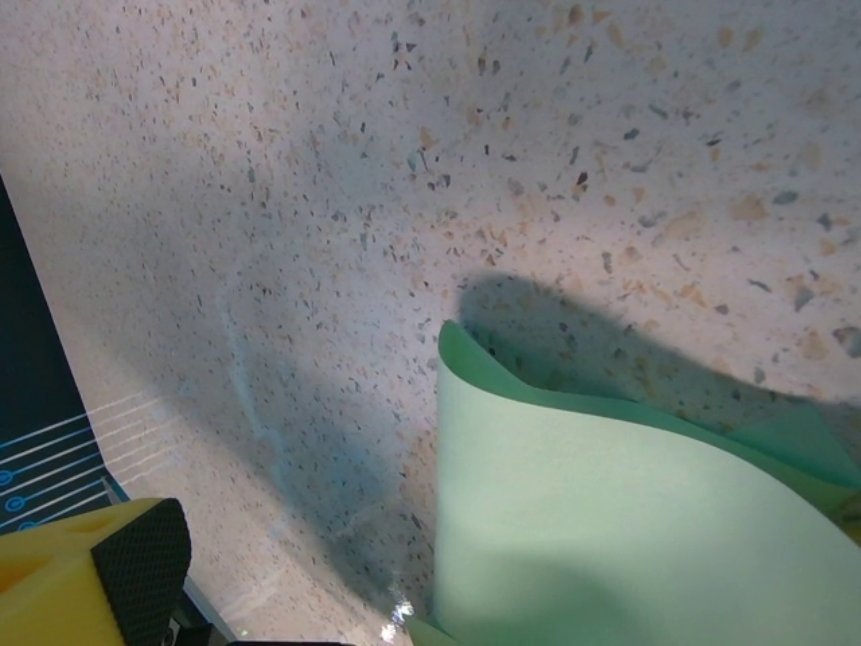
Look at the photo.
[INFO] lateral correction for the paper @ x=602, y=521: Right.
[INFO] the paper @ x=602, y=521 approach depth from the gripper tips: 6 millimeters.
